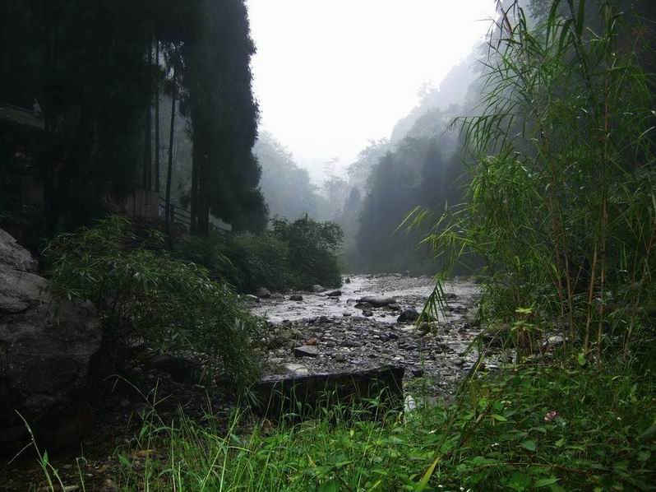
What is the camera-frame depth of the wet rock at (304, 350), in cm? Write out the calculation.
Opposite edges: (293, 350), (318, 351)
Actual size parallel to the image plane ≈ 27.7 cm
Size in pixels = √((318 - 293)² + (351 - 350)²) = 25 px
Focal length ≈ 470 px
Depth = focal length × actual size / size in pixels = 470 × 27.7 / 25 = 520.8 cm
